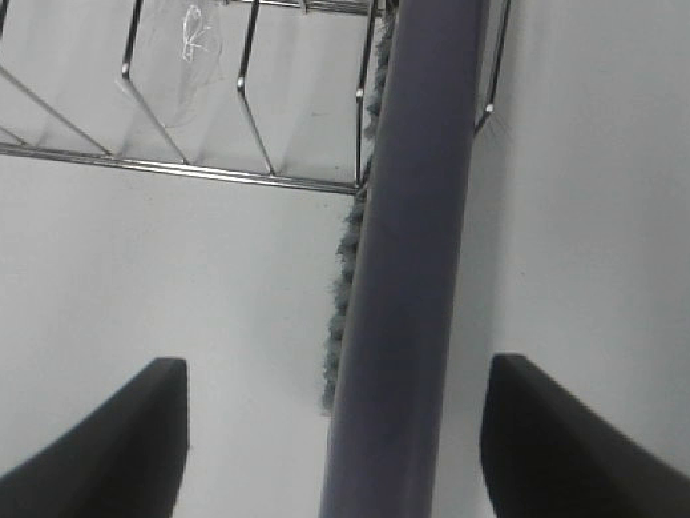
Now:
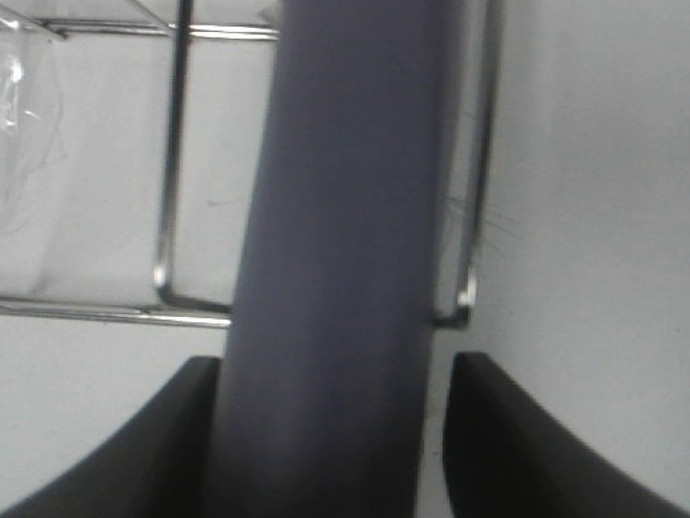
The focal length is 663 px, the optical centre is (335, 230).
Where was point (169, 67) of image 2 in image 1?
[293, 26]
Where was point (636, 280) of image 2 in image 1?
[579, 178]
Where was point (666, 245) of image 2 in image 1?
[599, 158]
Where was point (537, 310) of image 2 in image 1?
[517, 193]
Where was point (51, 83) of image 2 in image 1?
[215, 31]
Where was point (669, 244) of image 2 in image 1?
[601, 157]
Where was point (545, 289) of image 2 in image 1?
[523, 181]
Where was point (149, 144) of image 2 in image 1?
[277, 74]
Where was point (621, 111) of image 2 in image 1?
[578, 74]
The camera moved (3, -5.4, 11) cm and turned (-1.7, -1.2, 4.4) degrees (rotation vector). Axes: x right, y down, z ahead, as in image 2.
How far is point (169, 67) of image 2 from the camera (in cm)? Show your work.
Same point in image 1: (293, 26)
Lens distortion: small
Corrected for the turn = (293, 26) rotated by (1.7, 1.2, -4.4) degrees = (290, 8)
Disparity in x = 290 - 169 = 121 px
Pixels from centre = 290 - 335 = -45 px
Depth = (focal length × move right - pixels from centre × move ahead) / disparity = (663 × 3 - (-45) × 11) / 121 = (1989 - (-495)) / 121 = 2484 / 121 = 20.5 cm
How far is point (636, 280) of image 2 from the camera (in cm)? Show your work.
Same point in image 1: (579, 178)
Lens distortion: small
Corrected for the turn = (579, 178) rotated by (1.7, 1.2, -4.4) degrees = (590, 138)
Disparity in y = 138 - 280 = -142 px
Pixels from centre = 138 - 230 = -92 px
Depth = (focal length × move down - pixels from centre × move ahead) / disparity = (663 × (-5.4) - (-92) × 11) / (-142) = (-3580.2 - (-1012)) / (-142) = -2568.2 / (-142) = 18.1 cm
